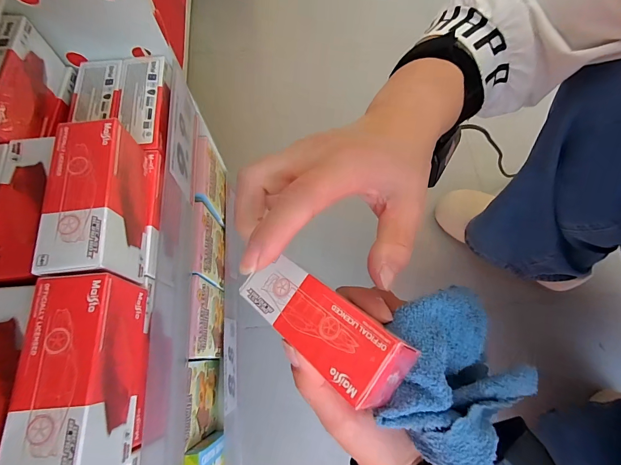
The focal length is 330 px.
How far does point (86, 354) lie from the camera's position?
141mm

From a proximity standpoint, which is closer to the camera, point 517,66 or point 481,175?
point 517,66

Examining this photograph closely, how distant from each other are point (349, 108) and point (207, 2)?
0.447 m

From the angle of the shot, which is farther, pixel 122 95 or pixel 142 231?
pixel 122 95

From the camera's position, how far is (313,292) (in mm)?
160

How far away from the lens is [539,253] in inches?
16.68

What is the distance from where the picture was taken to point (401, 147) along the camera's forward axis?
18.1cm

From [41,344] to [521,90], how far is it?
347mm

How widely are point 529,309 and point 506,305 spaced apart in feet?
0.116

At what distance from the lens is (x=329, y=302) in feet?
0.504

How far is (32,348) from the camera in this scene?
0.465 ft

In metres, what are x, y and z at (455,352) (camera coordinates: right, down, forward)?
(0.087, 0.072, 0.197)

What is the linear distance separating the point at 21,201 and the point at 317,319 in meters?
0.178

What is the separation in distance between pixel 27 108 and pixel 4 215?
7.7cm

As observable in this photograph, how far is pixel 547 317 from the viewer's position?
541mm

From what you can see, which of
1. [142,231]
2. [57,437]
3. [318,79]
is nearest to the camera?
[57,437]

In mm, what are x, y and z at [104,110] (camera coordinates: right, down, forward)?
(-147, -88, 235)

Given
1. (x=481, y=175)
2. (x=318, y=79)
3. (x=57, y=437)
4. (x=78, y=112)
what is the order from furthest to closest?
(x=318, y=79)
(x=481, y=175)
(x=78, y=112)
(x=57, y=437)

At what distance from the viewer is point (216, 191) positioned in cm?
36.1

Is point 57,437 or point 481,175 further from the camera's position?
point 481,175

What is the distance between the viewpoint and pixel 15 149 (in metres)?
0.195

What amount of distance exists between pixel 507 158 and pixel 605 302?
0.284 meters

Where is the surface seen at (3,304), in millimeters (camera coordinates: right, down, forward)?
(-152, 36, 163)
